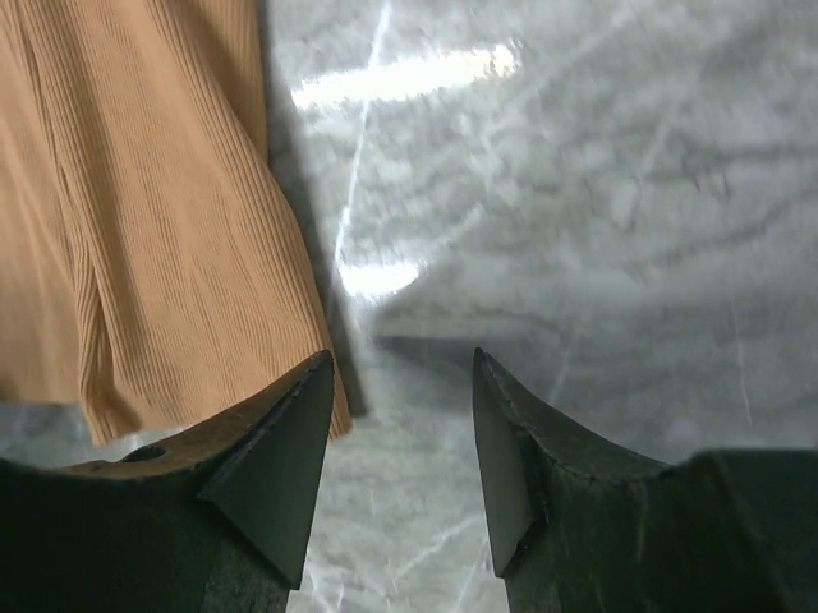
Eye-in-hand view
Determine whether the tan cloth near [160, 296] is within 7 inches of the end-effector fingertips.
Yes.
